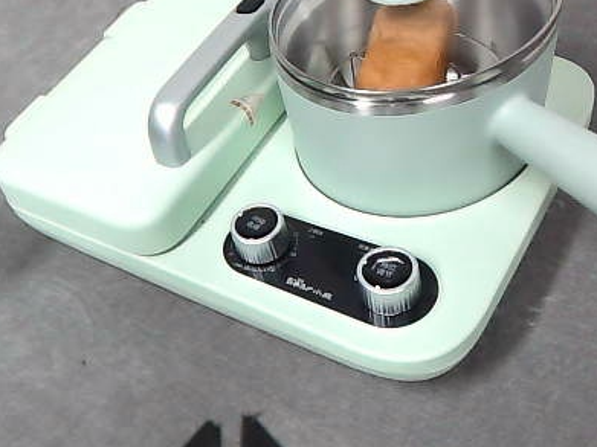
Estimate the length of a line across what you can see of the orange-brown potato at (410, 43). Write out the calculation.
True size: about 4.4 cm
Endpoints: (368, 43), (449, 43)
Size in pixels = 449 - 368 = 81 px
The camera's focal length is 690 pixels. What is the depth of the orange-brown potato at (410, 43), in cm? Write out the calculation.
Distance = focal length * true size / size in pixels = 690 * 4.4 / 81 = 37.5 cm
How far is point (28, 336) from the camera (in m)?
0.503
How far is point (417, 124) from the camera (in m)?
0.355
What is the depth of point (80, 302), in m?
0.510
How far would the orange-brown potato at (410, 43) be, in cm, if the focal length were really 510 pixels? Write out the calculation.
Distance = focal length * true size / size in pixels = 510 * 4.4 / 81 = 27.7 cm
